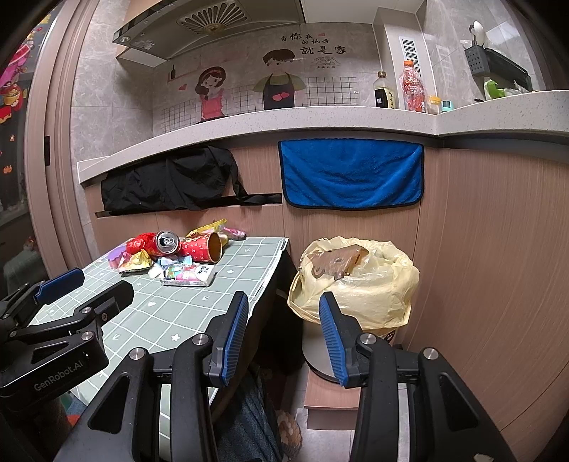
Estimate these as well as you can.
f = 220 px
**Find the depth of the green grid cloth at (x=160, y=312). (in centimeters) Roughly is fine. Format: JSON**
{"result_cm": 32}

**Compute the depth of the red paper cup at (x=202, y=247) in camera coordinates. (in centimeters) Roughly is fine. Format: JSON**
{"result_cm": 46}

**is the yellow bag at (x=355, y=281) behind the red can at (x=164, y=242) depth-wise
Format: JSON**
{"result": false}

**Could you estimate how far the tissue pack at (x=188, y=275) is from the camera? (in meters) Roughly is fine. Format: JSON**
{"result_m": 0.39}

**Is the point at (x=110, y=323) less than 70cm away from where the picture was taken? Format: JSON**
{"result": true}

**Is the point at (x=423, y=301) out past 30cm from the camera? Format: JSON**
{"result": true}

